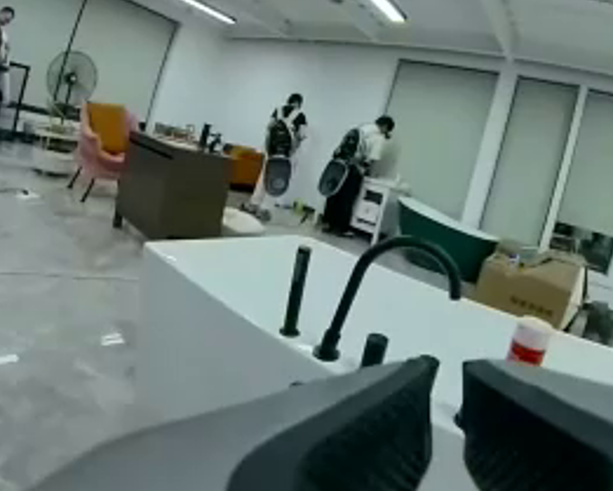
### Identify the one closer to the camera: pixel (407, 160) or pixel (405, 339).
Between pixel (405, 339) and pixel (407, 160), the nearer to the camera turns out to be pixel (405, 339).

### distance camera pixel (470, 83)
The z-distance from the camera to pixel (470, 83) is 403 cm.

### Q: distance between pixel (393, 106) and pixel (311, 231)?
The distance separating pixel (393, 106) and pixel (311, 231) is roughly 216 cm.

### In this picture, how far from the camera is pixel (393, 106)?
The distance between the lens and pixel (393, 106) is 482 cm.

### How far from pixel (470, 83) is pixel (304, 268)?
The actual distance between pixel (304, 268) and pixel (470, 83) is close to 447 cm.

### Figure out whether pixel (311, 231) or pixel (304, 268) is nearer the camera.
From the camera's viewpoint, the closer of pixel (304, 268) and pixel (311, 231) is pixel (304, 268).

